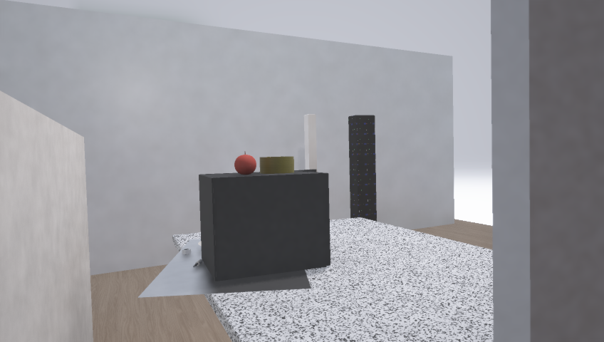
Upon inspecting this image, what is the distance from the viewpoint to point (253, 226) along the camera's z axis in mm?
1079

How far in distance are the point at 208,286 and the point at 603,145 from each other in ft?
3.082

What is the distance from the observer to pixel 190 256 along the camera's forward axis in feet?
4.348

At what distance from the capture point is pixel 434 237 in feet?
4.971

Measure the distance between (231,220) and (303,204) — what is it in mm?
199

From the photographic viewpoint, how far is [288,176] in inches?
43.71

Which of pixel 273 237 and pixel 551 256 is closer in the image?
pixel 551 256

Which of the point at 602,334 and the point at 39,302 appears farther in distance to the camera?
the point at 39,302

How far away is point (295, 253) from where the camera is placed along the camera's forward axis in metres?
1.123

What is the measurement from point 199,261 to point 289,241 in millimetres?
288

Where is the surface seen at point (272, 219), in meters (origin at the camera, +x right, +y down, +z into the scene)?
(-0.077, 0.128, 1.097)

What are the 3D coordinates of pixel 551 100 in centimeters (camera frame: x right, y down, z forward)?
(11.0, -3.1, 18.5)

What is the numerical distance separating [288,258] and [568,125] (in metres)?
0.974

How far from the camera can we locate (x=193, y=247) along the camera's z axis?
4.756ft

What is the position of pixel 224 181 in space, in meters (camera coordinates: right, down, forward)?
(-0.195, 0.026, 1.049)

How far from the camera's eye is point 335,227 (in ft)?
5.811

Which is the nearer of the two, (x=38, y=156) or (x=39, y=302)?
(x=39, y=302)

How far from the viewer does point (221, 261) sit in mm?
1052

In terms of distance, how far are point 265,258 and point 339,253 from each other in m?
0.308

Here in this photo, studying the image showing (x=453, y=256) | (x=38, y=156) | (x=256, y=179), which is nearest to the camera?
(x=38, y=156)

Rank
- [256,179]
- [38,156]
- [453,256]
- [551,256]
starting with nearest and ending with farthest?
[551,256] < [38,156] < [256,179] < [453,256]

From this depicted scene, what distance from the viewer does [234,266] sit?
1065 millimetres

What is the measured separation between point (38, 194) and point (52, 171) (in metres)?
0.161
